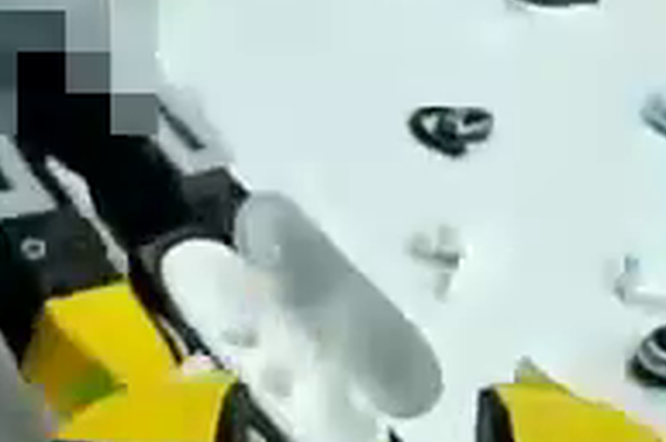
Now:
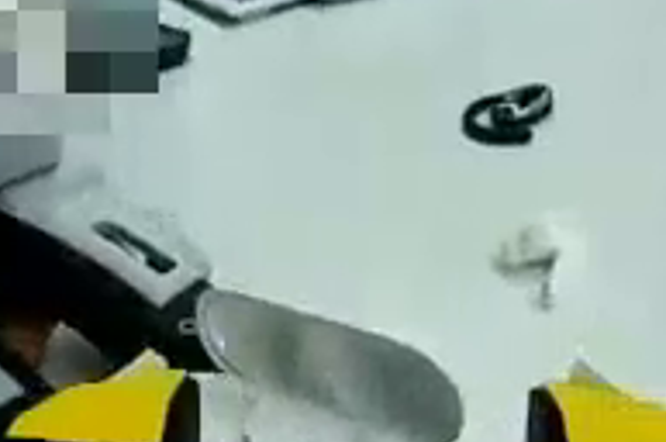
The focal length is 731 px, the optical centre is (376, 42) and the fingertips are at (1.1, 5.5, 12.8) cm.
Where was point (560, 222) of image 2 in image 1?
[470, 232]
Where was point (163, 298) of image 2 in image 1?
[189, 171]
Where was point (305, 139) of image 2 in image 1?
[267, 83]
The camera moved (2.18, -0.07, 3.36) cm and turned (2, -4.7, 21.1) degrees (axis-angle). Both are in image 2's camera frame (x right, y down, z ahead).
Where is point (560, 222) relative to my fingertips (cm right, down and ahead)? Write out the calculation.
In image 1: (470, 232)
Lens distortion: too large to triangulate
Depth ≈ 23.6 cm
Right of the camera ≈ 6.2 cm
Down from the camera ≈ 6.1 cm
Offset = (right, down, depth) - fingertips = (6.2, 6.1, 23.6) - (1.1, 5.5, 12.8) = (5.1, 0.6, 10.8) cm
Between the fingers? no
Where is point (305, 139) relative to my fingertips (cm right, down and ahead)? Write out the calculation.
In image 1: (267, 83)
Lens distortion: small
Corrected for the turn = (267, 83) rotated by (-2, 4.7, -21.1) degrees = (353, 133)
Parallax in x = 353 - 305 = 48 px
Pixels from centre = 353 - 376 = -23 px
Depth = (focal length * move right - pixels from centre * move ahead) / parallax = (731 * 2.18 - (-23) * 3.36) / 48 = (1593.58 - (-77.28)) / 48 = 1670.86 / 48 = 34.8 cm
Right of the camera = (x - centre x) * depth / focal length = (305 - 376) * 34.8 / 731 = -3.4 cm
Down from the camera = (y - centre y) * depth / focal length = (139 - 42) * 34.8 / 731 = 4.6 cm
Offset = (right, down, depth) - fingertips = (-3.4, 4.6, 34.8) - (1.1, 5.5, 12.8) = (-4.5, -0.9, 22.0) cm
Between the fingers? no
